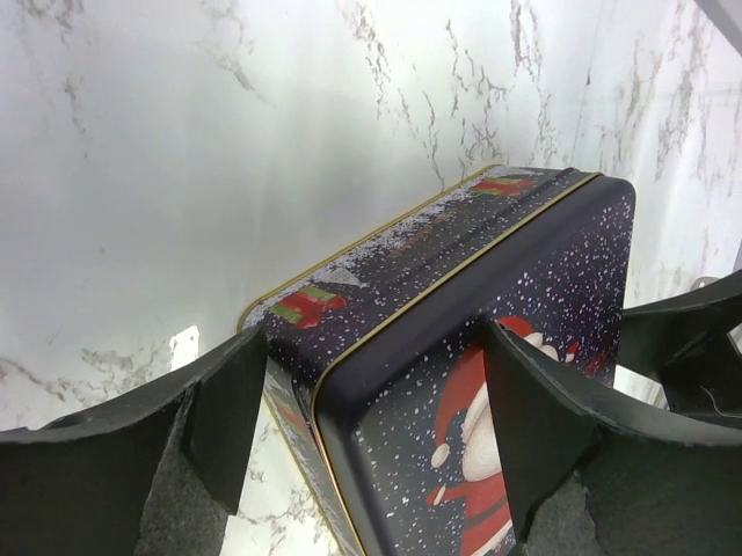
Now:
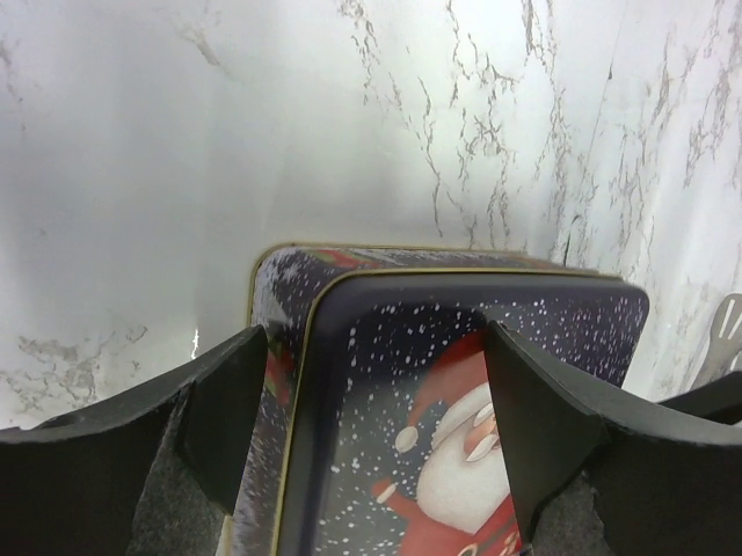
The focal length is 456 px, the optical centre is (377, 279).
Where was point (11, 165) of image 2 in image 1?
[75, 190]
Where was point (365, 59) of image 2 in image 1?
[378, 78]
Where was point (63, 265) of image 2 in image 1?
[119, 281]
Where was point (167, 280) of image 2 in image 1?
[210, 290]
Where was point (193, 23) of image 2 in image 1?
[229, 53]
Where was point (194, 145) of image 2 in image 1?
[232, 163]
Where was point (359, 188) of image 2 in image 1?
[375, 196]
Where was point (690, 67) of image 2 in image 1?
[656, 70]
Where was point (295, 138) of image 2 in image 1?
[318, 153]
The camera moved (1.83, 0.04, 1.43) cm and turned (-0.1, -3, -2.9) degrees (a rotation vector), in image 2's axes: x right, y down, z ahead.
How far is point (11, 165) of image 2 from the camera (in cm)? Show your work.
Match in image 1: (75, 190)
Lens distortion: small
Without the rotation = (75, 190) rotated by (0.1, 3, 2.9) degrees = (113, 178)
Disparity in x = 113 - 11 = 102 px
Pixels from centre = 113 - 377 = -264 px
Depth = (focal length * move right - pixels from centre * move ahead) / disparity = (456 * 1.83 - (-264) * 1.43) / 102 = (834.48 - (-377.52)) / 102 = 1212 / 102 = 11.9 cm
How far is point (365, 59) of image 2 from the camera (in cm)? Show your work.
Match in image 1: (378, 78)
Lens distortion: small
Without the rotation = (378, 78) rotated by (0.1, 3, 2.9) degrees = (412, 78)
Disparity in x = 412 - 365 = 47 px
Pixels from centre = 412 - 377 = 35 px
Depth = (focal length * move right - pixels from centre * move ahead) / disparity = (456 * 1.83 - 35 * 1.43) / 47 = (834.48 - 50.05) / 47 = 784.43 / 47 = 16.7 cm
